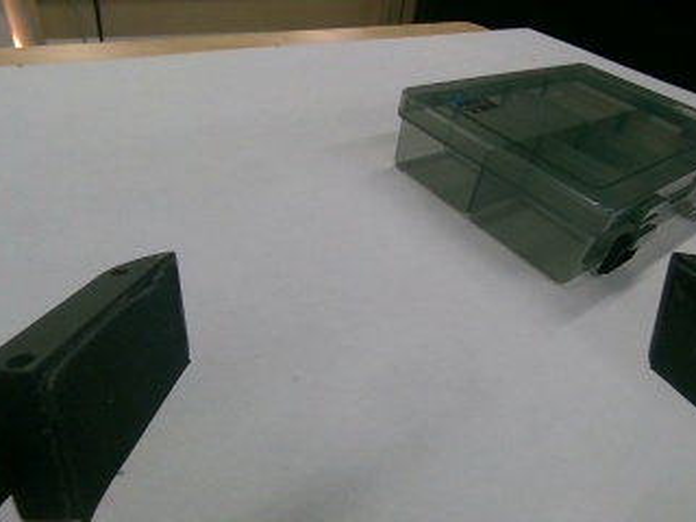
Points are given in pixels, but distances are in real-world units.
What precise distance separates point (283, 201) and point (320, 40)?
365mm

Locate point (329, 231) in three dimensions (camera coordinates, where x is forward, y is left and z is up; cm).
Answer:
(23.4, 0.9, 1.4)

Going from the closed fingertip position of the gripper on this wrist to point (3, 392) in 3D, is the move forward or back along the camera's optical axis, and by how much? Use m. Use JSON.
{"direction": "back", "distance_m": 0.054}

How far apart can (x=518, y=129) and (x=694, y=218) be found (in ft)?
0.474

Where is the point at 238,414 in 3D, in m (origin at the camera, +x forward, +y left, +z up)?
(0.155, 0.036, -0.050)

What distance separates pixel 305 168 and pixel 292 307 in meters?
0.111

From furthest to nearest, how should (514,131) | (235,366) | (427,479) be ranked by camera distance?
1. (514,131)
2. (235,366)
3. (427,479)

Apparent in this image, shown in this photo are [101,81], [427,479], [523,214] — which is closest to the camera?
[427,479]

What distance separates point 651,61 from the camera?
3.106 feet

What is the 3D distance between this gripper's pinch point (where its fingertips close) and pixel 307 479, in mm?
75

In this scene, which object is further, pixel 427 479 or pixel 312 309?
pixel 312 309

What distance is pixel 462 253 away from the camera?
234 millimetres

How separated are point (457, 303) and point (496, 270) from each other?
1.36 inches

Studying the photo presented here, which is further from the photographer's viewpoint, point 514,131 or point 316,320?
point 514,131

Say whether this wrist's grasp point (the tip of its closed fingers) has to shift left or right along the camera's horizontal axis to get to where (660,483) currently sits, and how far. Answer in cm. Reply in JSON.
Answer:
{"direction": "right", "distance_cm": 9.0}

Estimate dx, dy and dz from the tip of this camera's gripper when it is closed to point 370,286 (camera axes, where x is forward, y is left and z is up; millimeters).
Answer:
(98, 4, -9)

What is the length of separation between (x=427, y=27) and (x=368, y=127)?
406 millimetres

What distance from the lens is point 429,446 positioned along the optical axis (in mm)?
154

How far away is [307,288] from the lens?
203mm

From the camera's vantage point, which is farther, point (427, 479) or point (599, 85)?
point (599, 85)

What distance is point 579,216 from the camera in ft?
0.661

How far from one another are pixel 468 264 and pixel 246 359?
0.116 m

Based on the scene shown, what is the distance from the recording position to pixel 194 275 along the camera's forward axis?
0.657 feet

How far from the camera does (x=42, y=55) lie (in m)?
0.388

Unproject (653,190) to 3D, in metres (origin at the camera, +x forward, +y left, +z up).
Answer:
(0.218, -0.146, 0.034)

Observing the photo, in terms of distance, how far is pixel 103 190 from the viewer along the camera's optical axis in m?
0.237

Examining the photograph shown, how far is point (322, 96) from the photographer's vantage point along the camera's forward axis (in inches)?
14.22
